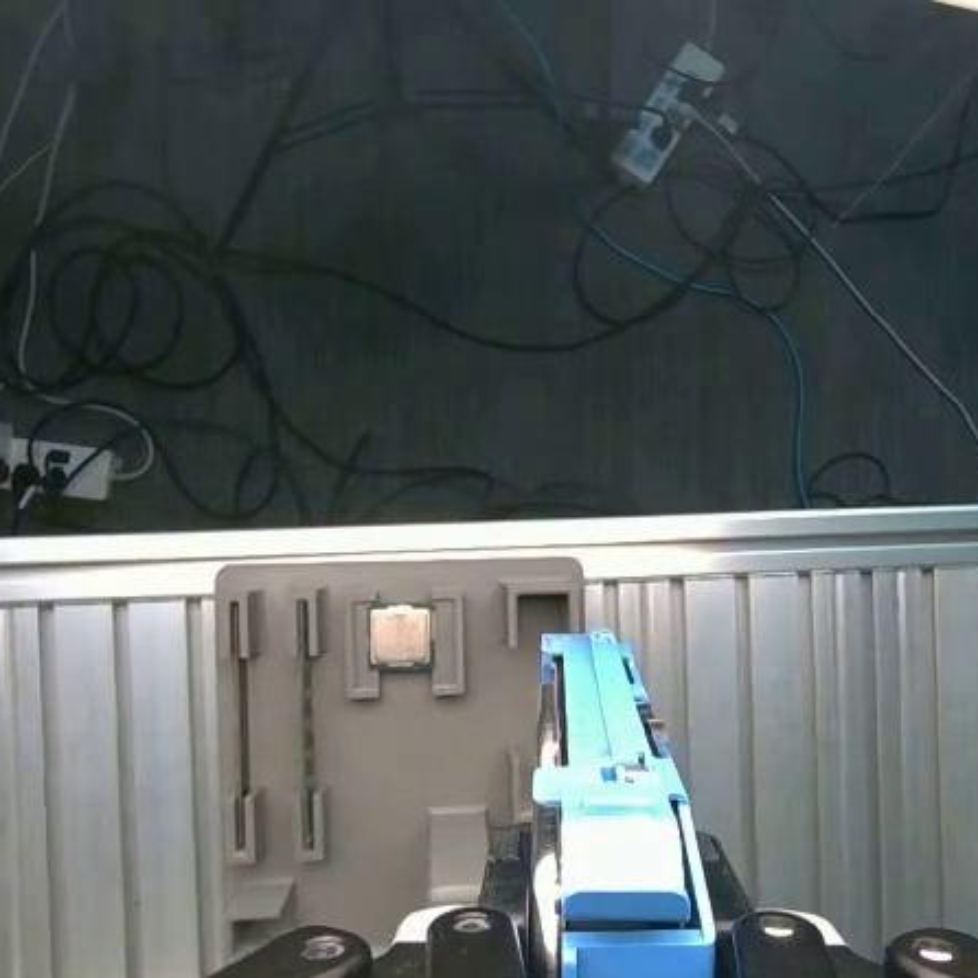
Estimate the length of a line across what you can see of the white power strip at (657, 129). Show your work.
Physical size: about 24.2 cm
Edges: (626, 178), (708, 53)
Size in the image = sqrt((708 - 626)^2 + (178 - 53)^2) = 149 px
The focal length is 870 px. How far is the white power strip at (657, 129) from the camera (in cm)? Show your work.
Depth = focal length * physical size / size in the image = 870 * 24.2 / 149 = 141.3 cm
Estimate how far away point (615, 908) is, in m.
0.11
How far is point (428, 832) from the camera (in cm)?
49.4
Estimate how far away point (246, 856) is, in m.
0.46
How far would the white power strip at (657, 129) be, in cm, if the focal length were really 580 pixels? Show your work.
Depth = focal length * physical size / size in the image = 580 * 24.2 / 149 = 94.2 cm
